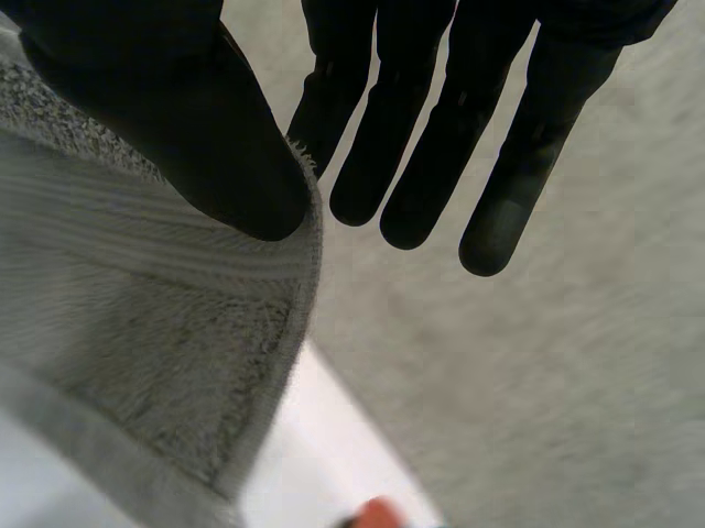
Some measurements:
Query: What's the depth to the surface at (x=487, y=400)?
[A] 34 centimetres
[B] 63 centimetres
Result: B
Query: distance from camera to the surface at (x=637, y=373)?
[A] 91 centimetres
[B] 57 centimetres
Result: B
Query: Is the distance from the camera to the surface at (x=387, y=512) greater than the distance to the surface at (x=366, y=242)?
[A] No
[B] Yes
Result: A
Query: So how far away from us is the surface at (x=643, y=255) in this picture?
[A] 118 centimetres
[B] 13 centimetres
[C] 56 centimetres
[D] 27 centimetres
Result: C
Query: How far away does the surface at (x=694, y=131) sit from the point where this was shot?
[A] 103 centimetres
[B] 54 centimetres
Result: B
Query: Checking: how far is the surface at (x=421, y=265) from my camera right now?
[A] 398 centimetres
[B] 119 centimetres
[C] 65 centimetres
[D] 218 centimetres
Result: C
